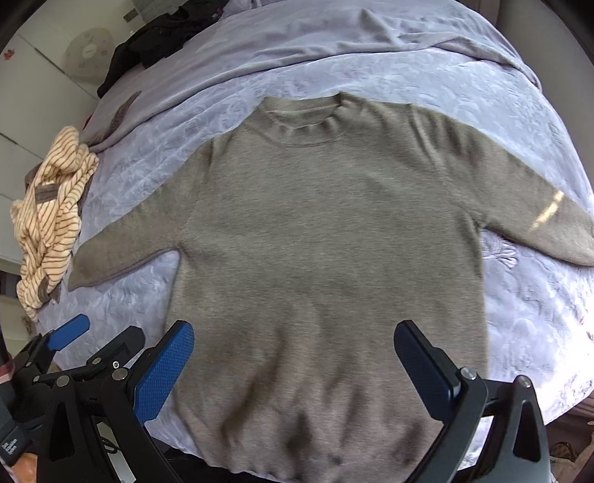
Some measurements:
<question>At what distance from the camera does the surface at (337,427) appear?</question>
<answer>Somewhere near 17.6 cm.</answer>
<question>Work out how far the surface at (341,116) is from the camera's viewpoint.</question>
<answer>29.2 cm, roughly.</answer>
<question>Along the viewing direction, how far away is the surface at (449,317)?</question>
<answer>Its depth is about 20.3 cm.</answer>
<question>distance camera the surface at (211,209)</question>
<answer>Close to 31.7 cm.</answer>
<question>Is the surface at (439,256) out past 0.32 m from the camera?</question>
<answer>no</answer>
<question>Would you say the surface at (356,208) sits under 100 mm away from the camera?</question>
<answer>no</answer>
